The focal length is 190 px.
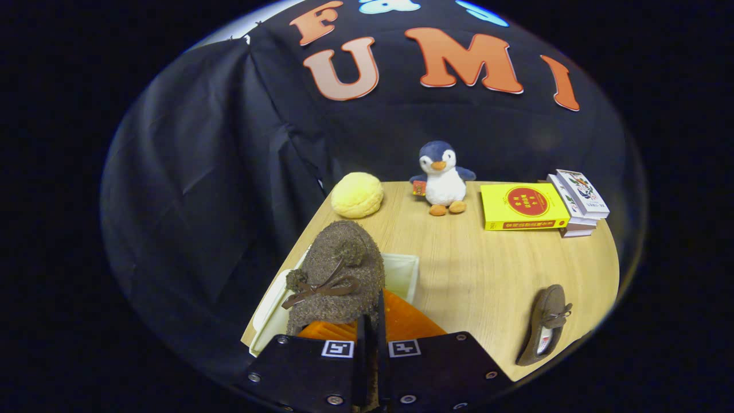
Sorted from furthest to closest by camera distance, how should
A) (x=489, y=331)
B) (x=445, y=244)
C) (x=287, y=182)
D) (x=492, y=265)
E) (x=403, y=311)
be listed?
(x=287, y=182)
(x=445, y=244)
(x=492, y=265)
(x=489, y=331)
(x=403, y=311)

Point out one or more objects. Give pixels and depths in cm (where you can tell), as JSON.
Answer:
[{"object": "yellow round cushion", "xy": [356, 195], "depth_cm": 53.6}, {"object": "fuzzy brown shoe", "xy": [338, 281]}, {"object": "plush penguin", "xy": [441, 178], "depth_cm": 48.3}, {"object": "yellow book", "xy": [523, 206], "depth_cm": 39.2}, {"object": "worktop", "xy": [476, 275], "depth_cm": 35.5}, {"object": "open white storage box", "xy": [401, 272], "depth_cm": 24.6}]

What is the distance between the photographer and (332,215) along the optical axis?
0.642 m

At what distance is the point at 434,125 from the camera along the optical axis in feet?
1.929

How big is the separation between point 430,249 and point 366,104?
2.085ft

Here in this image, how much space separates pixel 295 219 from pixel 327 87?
778mm

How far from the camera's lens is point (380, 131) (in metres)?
0.696

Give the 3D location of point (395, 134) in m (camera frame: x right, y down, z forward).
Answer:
(0.092, -0.362, 0.682)

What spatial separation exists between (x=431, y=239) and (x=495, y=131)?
19.36 inches

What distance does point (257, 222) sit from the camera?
0.789 m

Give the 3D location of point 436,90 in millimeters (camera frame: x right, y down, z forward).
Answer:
(215, -477, 474)

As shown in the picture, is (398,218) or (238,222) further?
(238,222)

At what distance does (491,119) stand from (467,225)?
43.1 cm

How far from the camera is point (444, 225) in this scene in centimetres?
49.2

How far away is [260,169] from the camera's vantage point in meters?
0.783

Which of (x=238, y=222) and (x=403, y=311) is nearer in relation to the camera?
(x=403, y=311)

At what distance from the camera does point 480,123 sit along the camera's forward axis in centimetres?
49.9

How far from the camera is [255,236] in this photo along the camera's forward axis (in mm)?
763
